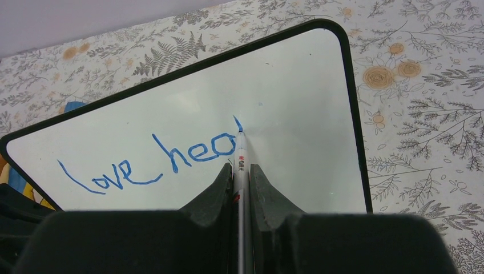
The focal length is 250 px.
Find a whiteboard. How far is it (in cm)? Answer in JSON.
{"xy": [130, 153], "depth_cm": 21.0}
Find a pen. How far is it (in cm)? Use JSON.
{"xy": [241, 233], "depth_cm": 10.0}
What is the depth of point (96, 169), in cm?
22.0
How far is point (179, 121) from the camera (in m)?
0.193
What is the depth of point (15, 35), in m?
0.587
